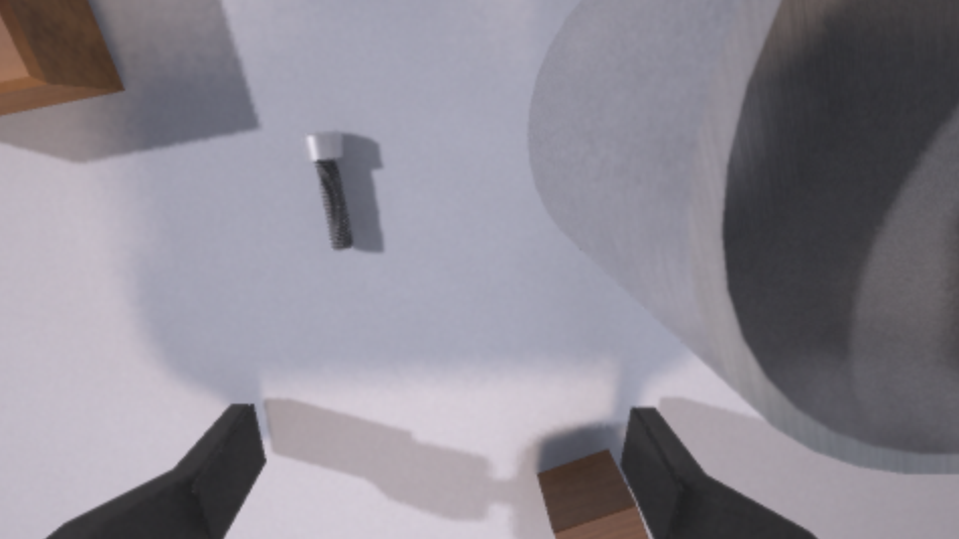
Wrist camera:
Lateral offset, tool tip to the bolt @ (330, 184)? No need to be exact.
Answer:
left: 1 in
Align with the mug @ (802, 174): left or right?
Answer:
right
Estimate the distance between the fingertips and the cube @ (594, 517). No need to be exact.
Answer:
2 in
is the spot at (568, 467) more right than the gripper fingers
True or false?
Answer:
true
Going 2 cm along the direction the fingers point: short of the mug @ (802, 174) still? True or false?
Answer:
false
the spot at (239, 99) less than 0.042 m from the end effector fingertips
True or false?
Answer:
false
